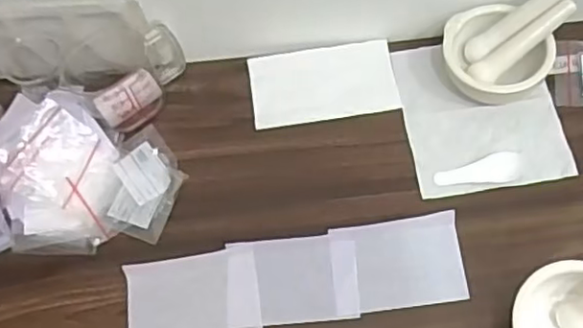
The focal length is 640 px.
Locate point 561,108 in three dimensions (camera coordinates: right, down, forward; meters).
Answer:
(0.254, -0.052, 0.584)

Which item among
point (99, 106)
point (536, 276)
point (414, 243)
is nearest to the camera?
point (536, 276)

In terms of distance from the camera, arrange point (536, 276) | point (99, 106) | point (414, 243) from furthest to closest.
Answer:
point (99, 106), point (414, 243), point (536, 276)

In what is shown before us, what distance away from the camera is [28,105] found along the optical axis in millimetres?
606

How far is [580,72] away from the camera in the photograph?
23.30 inches

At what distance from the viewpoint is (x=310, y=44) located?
0.654 metres

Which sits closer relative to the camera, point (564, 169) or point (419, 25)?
point (564, 169)

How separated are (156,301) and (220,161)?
140mm

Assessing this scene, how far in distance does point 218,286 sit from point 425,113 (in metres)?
0.249

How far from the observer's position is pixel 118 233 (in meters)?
0.571

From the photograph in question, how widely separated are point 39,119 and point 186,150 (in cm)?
13.1

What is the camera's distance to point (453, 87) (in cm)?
60.5

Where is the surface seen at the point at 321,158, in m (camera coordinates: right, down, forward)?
(0.029, -0.005, 0.599)

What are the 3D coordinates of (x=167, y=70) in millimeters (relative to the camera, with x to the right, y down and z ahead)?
(-121, -91, 643)

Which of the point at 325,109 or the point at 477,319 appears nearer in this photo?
the point at 477,319

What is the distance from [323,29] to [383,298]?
285 mm

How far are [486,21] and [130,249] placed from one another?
0.383m

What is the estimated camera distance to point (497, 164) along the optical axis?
1.830 feet

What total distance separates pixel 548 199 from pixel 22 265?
0.461m

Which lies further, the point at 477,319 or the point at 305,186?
the point at 305,186

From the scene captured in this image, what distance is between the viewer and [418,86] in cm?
61.4

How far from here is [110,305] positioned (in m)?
0.544

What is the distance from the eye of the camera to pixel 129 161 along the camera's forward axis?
0.598 meters
